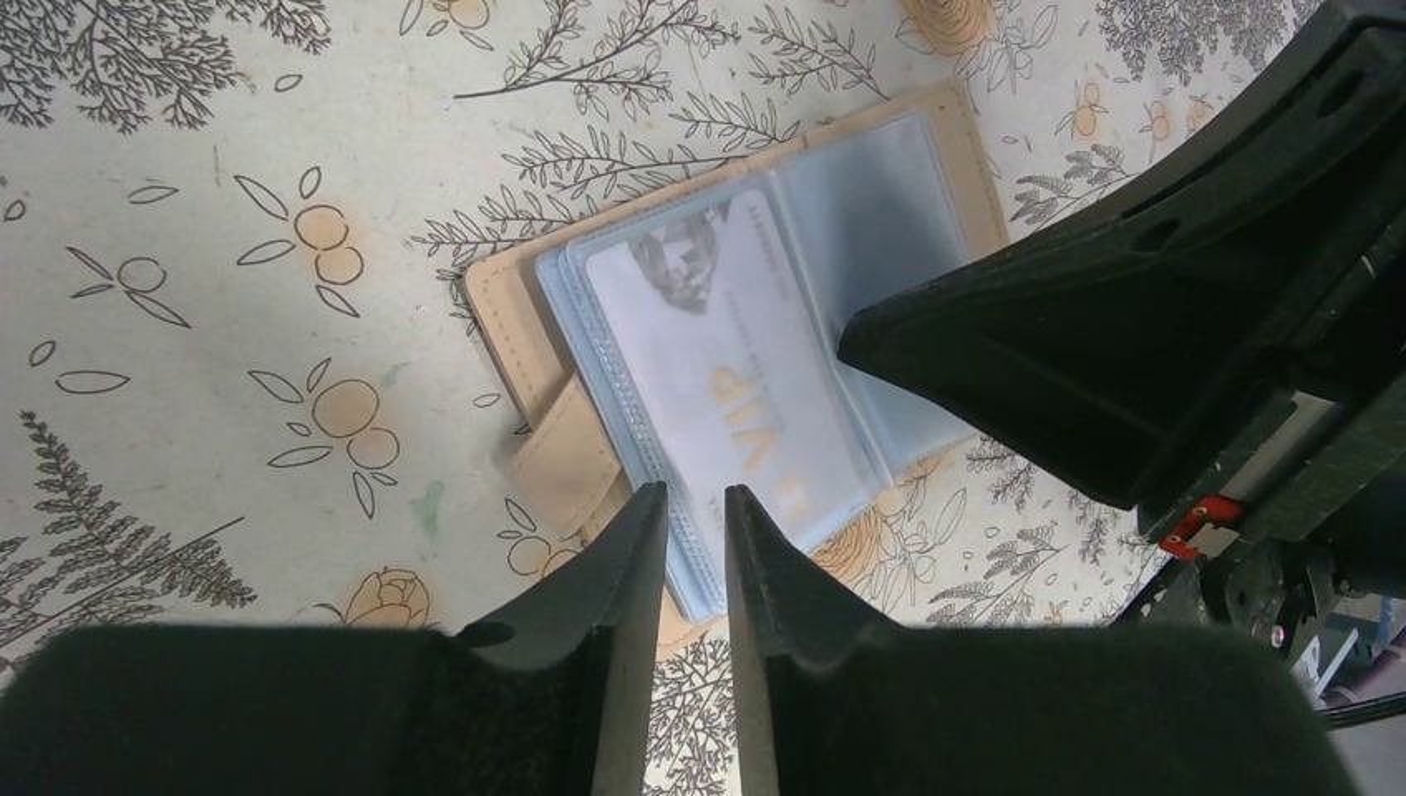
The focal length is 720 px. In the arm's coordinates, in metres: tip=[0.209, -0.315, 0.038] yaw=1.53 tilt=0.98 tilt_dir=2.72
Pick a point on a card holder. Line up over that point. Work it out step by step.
Card holder: pixel (657, 282)
Spot straight below the gripper: (634, 481)
Offset right in the image: about -0.001 m
Offset up in the image: about 0.047 m
Image right, in the arm's axes = (cos(yaw), sin(yaw)) = (cos(1.53), sin(1.53)) = (0.041, 0.999)
Image up, in the arm's axes = (-sin(yaw), cos(yaw)) = (-0.999, 0.041)
Move = offset right * image right + offset up * image up = -0.001 * (0.041, 0.999) + 0.047 * (-0.999, 0.041) = (-0.047, 0.001) m
New position = tip + move = (0.209, -0.315) + (-0.047, 0.001) = (0.162, -0.314) m
Length of the move = sqrt((-0.047)^2 + 0.001^2) = 0.047 m
Lined up already (within 0.02 m)? 0.047 >= 0.02, so no
